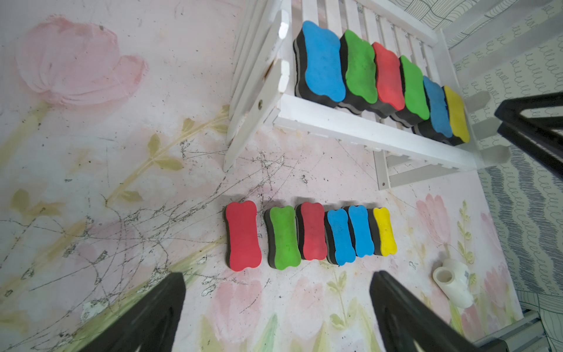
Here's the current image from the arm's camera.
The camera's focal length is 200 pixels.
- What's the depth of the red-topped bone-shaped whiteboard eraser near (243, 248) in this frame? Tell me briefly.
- That's 22.5 cm.
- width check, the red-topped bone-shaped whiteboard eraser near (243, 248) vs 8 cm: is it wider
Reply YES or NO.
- NO
